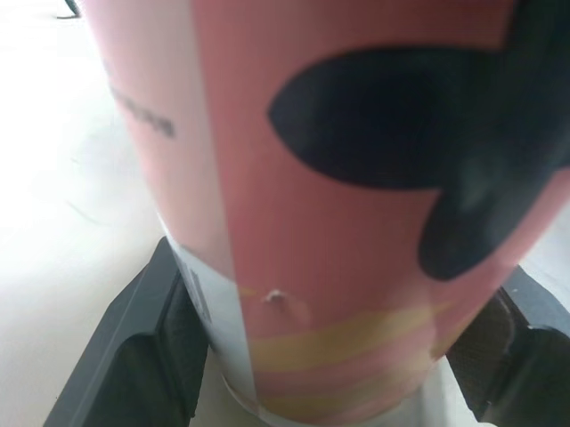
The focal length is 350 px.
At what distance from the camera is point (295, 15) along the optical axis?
34mm

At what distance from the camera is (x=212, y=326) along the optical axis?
62 mm

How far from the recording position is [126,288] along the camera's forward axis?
0.064 meters

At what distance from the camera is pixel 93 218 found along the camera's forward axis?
12.0cm

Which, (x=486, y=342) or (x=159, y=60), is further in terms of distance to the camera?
(x=486, y=342)

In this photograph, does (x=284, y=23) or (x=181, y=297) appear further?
(x=181, y=297)

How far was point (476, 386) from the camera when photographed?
67mm

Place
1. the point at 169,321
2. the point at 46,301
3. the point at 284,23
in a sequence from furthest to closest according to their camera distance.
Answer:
the point at 46,301
the point at 169,321
the point at 284,23

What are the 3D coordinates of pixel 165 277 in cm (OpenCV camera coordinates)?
(-2.3, 1.2, 6.5)

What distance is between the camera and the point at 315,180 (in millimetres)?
43

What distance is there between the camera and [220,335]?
0.202ft

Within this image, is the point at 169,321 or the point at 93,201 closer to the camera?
the point at 169,321

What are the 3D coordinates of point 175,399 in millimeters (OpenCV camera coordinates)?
(-21, 34, 64)

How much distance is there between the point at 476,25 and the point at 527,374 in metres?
0.057

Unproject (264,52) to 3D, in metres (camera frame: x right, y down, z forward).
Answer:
(-0.002, -0.017, 0.037)

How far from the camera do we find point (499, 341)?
0.202ft

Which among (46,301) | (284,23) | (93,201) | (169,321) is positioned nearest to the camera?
(284,23)

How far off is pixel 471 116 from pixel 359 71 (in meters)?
0.015

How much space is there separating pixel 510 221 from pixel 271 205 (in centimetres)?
3.6

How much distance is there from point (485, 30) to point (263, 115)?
25 millimetres

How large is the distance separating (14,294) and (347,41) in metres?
0.111

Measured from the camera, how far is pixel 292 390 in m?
0.061
